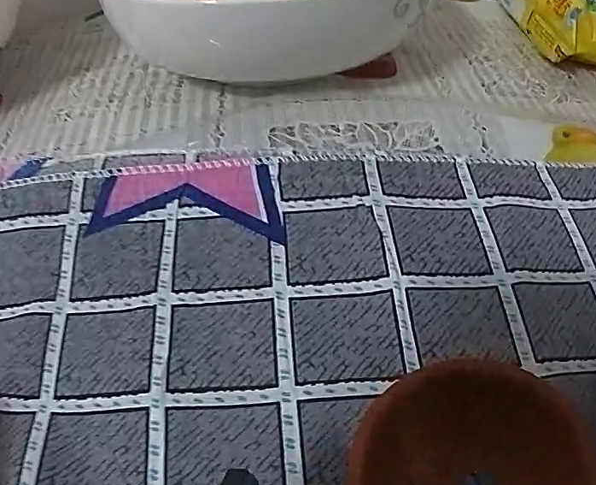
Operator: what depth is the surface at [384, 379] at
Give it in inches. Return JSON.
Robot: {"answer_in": 6.5}
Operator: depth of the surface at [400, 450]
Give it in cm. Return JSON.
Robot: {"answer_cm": 13.1}
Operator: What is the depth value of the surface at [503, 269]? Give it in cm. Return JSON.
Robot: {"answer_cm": 19.5}
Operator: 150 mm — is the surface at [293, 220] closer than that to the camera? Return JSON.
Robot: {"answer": false}
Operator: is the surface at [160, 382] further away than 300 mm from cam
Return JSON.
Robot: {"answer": false}
